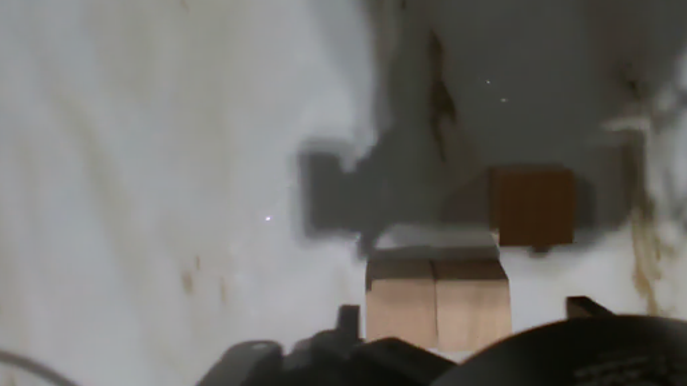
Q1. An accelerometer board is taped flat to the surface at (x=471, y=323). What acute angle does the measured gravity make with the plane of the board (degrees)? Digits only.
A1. 89

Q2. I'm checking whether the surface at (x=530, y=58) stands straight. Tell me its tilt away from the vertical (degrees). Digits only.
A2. 90

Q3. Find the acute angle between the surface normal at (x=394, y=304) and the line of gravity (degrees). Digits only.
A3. 3

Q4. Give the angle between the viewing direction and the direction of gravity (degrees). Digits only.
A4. 10

